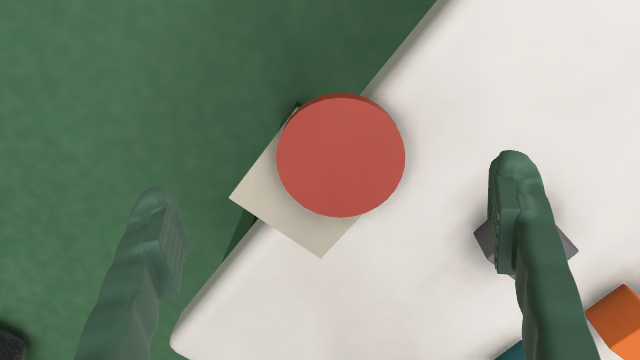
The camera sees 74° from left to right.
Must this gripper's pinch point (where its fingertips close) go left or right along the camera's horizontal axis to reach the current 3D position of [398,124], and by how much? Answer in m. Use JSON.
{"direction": "right", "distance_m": 0.057}

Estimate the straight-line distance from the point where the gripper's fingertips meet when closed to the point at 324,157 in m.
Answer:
0.15

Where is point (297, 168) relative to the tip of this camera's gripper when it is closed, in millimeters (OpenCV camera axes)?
(-22, -19, 156)

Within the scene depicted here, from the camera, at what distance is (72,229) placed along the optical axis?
4.264 ft

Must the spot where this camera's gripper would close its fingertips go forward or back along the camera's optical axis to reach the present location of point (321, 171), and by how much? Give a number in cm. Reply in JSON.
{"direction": "forward", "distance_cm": 15.6}

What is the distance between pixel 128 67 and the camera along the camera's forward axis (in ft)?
3.55

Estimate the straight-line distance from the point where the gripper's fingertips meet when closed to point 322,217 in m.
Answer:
0.19

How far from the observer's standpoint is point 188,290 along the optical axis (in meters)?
1.38

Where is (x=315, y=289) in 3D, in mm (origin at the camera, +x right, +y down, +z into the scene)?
(-4, 104, 401)

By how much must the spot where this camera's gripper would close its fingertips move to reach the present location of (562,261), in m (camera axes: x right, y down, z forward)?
(0.058, 0.011, -0.068)

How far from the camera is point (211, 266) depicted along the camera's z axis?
1.33 metres

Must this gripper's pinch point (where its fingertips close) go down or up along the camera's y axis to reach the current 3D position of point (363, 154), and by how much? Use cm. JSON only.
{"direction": "up", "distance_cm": 2.9}

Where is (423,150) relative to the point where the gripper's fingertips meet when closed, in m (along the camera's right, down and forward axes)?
(0.078, -0.033, 0.161)

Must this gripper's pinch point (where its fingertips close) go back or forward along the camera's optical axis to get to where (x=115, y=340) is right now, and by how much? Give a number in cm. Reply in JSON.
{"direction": "back", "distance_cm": 7.2}

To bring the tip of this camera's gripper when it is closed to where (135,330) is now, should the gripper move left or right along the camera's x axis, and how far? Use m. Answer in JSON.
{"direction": "left", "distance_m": 0.054}

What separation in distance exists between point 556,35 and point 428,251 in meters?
0.20

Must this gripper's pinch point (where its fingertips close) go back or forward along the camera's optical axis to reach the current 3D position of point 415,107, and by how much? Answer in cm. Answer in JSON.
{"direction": "forward", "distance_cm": 14.7}

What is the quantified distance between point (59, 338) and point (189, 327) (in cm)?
138.8

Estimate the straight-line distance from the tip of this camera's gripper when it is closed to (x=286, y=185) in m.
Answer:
0.17

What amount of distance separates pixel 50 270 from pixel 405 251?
139.2 cm
